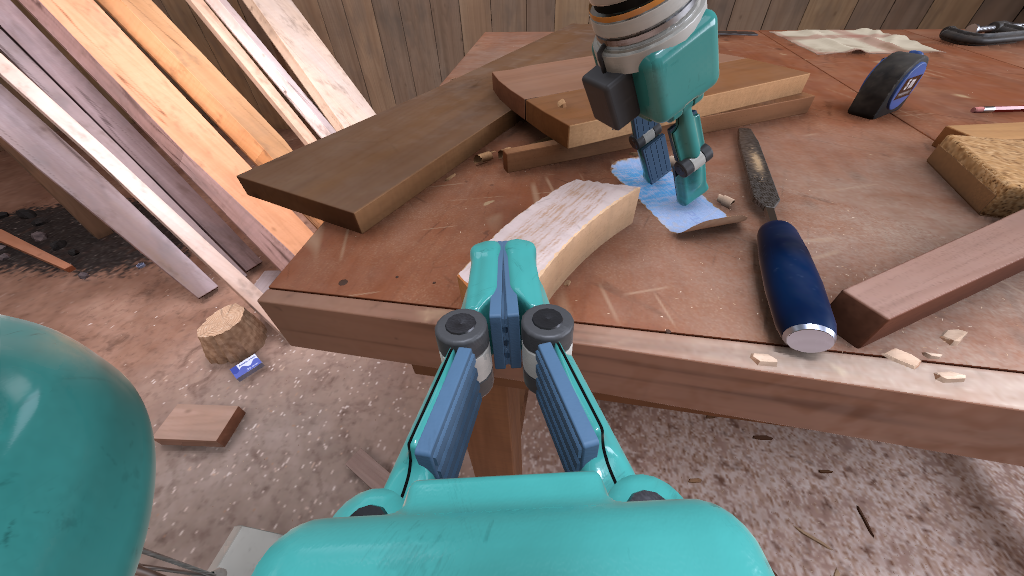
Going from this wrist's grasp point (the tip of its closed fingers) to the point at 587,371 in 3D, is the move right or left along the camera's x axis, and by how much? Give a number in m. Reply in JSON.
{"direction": "right", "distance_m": 0.054}

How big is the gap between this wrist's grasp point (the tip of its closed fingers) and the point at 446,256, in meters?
0.17

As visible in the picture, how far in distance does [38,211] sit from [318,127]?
1.93m

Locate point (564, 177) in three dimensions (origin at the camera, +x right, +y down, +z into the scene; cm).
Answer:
(5.5, -11.6, 38.1)

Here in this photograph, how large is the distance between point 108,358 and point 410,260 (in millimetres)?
1769

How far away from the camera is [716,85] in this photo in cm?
44.0

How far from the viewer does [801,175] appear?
368 millimetres

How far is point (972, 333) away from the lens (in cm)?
22.2

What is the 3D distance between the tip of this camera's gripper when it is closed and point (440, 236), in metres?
0.19

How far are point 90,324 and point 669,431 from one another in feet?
7.26

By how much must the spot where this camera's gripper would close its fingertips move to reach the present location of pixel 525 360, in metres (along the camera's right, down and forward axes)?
(0.007, 0.022, -0.030)

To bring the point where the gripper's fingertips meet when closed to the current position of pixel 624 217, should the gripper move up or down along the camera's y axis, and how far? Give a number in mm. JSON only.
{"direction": "up", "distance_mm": 58}

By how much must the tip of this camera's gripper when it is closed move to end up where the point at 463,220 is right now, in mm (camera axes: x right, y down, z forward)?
(-41, -61, 193)

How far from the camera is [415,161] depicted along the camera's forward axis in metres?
0.37

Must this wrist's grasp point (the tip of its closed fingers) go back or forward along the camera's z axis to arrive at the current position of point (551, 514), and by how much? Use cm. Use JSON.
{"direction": "back", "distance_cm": 8.5}

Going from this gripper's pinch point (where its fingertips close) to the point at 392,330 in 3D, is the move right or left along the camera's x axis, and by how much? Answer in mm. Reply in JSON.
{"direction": "left", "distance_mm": 82}

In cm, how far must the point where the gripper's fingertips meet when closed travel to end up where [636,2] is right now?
18.9

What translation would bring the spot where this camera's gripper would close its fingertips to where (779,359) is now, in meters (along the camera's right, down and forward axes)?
(0.160, 0.043, 0.076)

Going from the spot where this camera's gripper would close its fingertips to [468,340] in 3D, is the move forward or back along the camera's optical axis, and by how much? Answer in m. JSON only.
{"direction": "back", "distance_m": 0.040}

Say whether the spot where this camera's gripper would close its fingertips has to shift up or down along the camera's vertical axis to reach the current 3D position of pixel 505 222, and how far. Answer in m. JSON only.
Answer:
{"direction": "up", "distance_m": 0.058}
